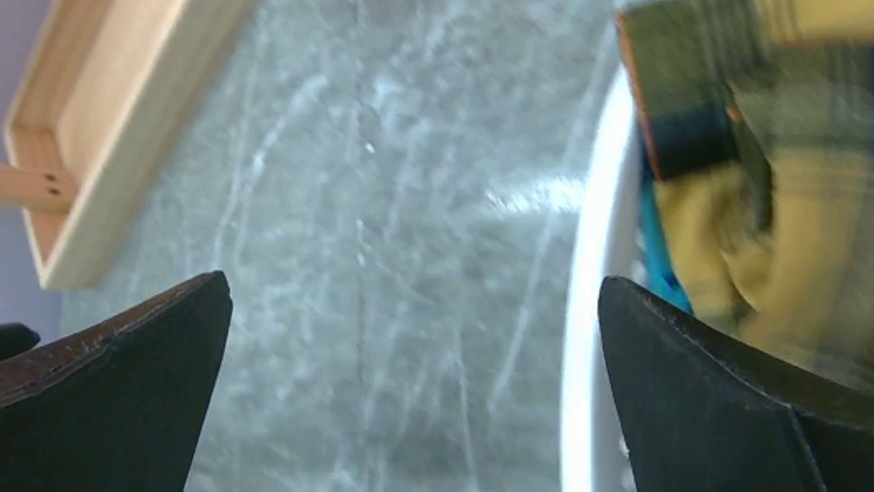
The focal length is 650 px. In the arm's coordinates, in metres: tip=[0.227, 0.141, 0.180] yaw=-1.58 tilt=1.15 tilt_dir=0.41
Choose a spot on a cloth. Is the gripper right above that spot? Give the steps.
Cloth: pixel (793, 90)
Spot straight below the gripper: (592, 288)
Gap right in the image ≈ 0.066 m
Gap up in the image ≈ 0.049 m
Image right, in the arm's axes = (cos(yaw), sin(yaw)) = (cos(-1.58), sin(-1.58)) = (-0.009, -1.000)
Image up, in the arm's axes = (-sin(yaw), cos(yaw)) = (1.000, -0.009)
Move = gap right × image right + gap up × image up = 0.066 × (-0.009, -1.000) + 0.049 × (1.000, -0.009) = (0.048, -0.066) m
New position = tip + move = (0.227, 0.141) + (0.048, -0.066) = (0.275, 0.075) m
Length of the move = √(0.048² + (-0.066)²) = 0.082 m
Lined up (within 0.02 m)? 0.082 ≥ 0.02, so no
